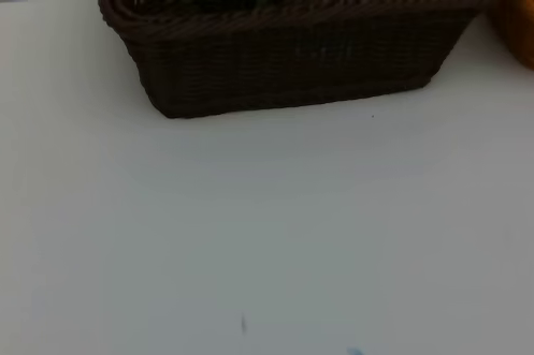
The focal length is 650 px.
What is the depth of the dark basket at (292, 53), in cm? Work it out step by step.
Physical size: about 25.4 cm
Opposite edges: (133, 58), (444, 58)
Apparent size = 444 - 133 = 311 px
Depth = focal length * physical size / apparent size = 650 * 25.4 / 311 = 53.1 cm
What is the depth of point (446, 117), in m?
0.559
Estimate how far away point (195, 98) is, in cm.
52.8
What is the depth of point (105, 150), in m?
0.527
